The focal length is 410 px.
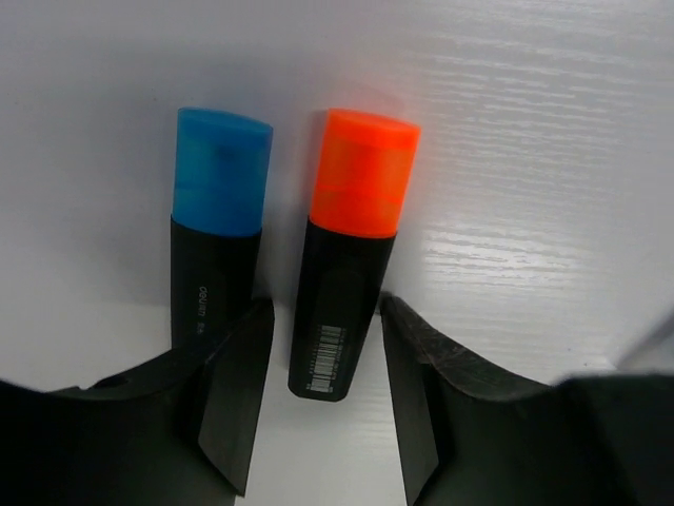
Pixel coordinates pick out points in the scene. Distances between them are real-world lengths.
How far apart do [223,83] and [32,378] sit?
14.7 centimetres

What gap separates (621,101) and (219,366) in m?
0.130

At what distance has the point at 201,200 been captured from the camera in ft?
0.388

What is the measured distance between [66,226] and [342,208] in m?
0.095

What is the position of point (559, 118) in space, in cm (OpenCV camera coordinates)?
(6.4, -4.1, 11.9)

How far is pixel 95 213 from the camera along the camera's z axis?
0.444ft

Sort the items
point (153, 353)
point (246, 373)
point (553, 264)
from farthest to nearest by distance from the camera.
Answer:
point (153, 353), point (553, 264), point (246, 373)

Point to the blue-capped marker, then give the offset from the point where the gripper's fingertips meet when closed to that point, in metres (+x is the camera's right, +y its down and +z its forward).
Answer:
[216, 242], offset (-0.031, -0.021, -0.026)

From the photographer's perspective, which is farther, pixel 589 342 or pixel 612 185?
pixel 589 342

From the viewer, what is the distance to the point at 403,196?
0.131m

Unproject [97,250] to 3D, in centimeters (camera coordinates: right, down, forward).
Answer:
(-8.4, -0.3, 14.1)

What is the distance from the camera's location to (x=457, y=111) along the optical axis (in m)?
0.119

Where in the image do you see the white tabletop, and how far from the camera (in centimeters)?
(527,158), 12.5 centimeters

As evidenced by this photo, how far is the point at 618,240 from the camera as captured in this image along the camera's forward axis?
0.136 metres

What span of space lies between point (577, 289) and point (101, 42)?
0.554 feet

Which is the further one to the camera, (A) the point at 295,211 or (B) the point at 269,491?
(B) the point at 269,491

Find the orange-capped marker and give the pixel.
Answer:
[342,286]

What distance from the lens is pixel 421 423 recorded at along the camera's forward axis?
0.273ft

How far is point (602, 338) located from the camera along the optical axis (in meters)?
0.155

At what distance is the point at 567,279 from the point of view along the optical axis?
5.64 inches
